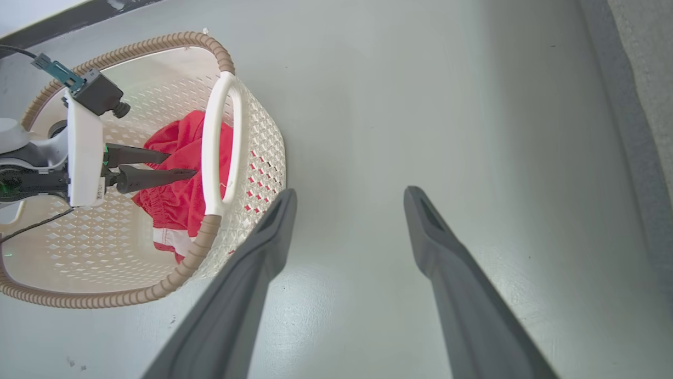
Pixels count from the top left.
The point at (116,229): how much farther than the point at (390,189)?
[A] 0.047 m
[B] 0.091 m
A
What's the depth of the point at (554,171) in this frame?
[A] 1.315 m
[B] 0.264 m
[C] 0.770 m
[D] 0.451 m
B
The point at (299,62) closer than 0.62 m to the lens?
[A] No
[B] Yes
B
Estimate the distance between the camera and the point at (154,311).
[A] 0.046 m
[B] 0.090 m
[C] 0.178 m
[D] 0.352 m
D
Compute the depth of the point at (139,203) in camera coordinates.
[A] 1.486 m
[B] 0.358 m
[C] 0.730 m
B
